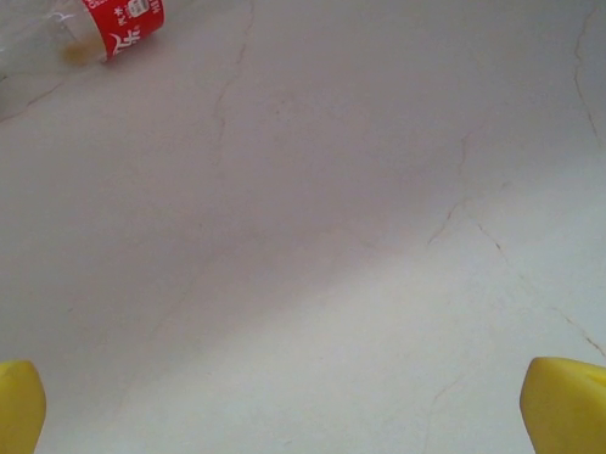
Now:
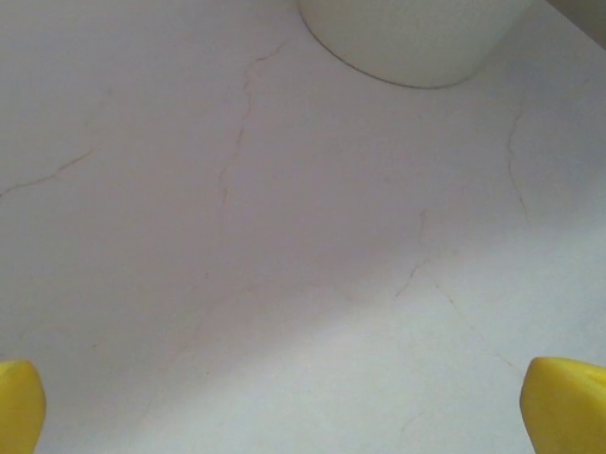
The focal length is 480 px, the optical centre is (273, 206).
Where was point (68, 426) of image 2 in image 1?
hidden
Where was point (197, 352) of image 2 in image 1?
[190, 314]
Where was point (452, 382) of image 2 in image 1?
[495, 344]
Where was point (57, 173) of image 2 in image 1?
[25, 109]
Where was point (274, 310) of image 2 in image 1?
[281, 263]
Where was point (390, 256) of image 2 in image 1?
[422, 193]
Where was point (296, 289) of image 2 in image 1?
[307, 236]
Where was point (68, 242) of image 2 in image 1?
[39, 190]
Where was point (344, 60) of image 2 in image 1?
out of view
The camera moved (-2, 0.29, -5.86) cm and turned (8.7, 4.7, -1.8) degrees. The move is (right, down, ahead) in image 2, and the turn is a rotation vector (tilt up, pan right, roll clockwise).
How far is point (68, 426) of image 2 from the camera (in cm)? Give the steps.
In image 1: hidden, so can't triangulate
Depth ≈ 26.2 cm
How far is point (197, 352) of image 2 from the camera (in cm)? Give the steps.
In image 1: (190, 314)
Lens distortion: small
Without the rotation = (190, 314) rotated by (-8.7, -4.7, 1.8) degrees = (139, 393)
Parallax in x = 139 - 197 = -58 px
Pixels from centre = 139 - 273 = -134 px
Depth = (focal length · move right - pixels from centre · move ahead) / parallax = (480 · (-2) - (-134) · (-5.86)) / (-58) = (-960 - 785.24) / (-58) = -1745.24 / (-58) = 30.1 cm
